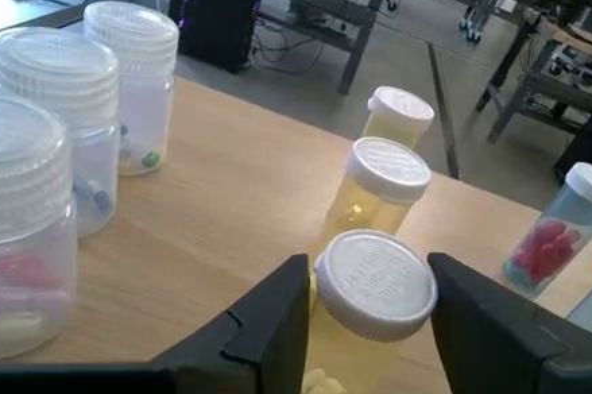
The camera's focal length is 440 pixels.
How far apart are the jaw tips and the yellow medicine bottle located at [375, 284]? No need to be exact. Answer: Roughly 2 cm.
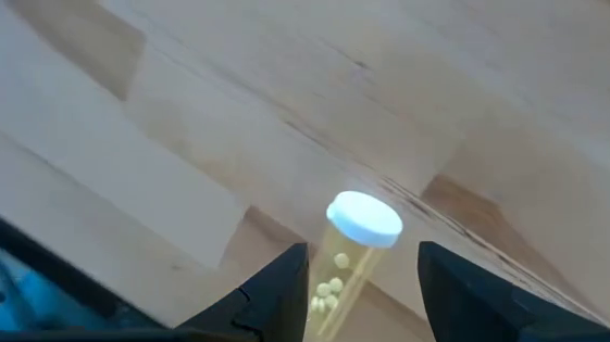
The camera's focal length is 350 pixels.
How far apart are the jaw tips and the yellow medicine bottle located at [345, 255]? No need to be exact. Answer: Roughly 4 cm.
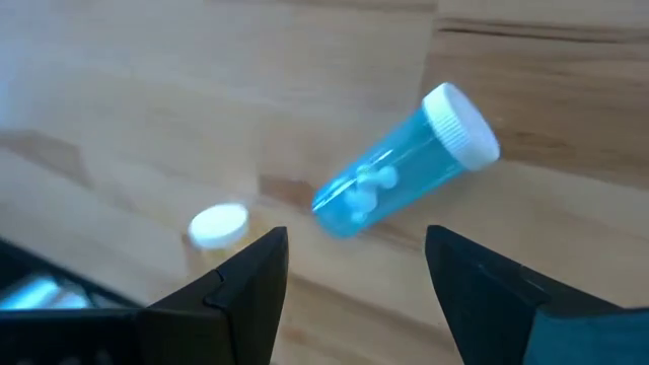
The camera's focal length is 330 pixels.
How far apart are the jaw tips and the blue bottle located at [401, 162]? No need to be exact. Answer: Roughly 3 cm.
